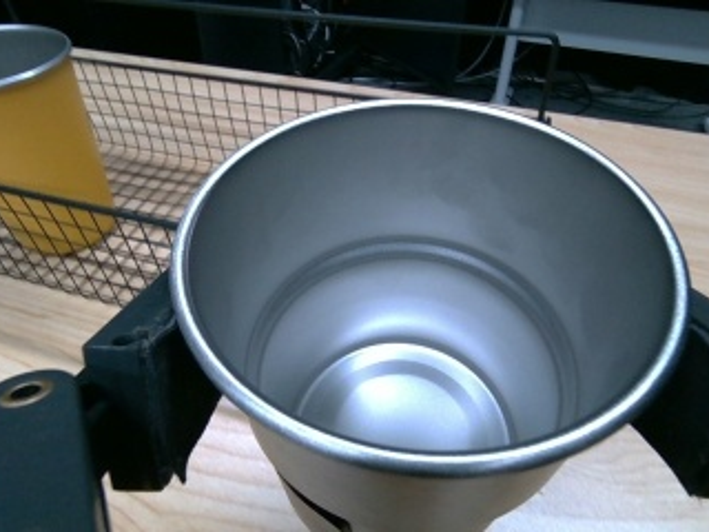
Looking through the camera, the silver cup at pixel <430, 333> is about 12 cm away.
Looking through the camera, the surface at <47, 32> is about 27 cm away.
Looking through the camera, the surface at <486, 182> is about 10 cm away.
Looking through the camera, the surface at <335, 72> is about 184 cm away.
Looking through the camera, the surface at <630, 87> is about 184 cm away.
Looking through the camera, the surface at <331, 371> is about 12 cm away.
